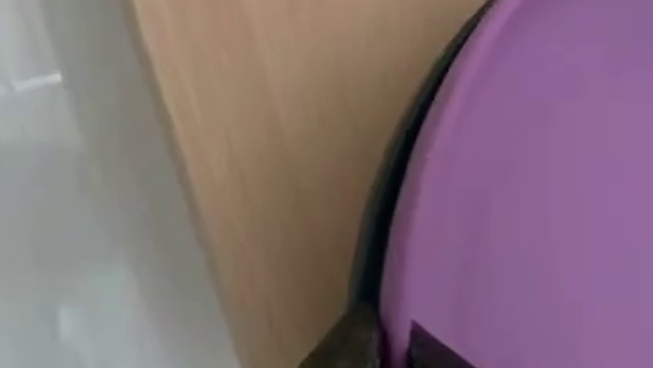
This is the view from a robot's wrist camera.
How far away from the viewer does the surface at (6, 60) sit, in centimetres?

23.9 centimetres

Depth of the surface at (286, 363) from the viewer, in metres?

0.140 metres

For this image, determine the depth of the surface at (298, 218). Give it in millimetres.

141 millimetres

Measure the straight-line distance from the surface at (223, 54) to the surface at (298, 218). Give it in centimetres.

4.2 centimetres

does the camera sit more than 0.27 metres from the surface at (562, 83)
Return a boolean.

false

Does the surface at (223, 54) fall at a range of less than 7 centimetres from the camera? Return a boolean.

false

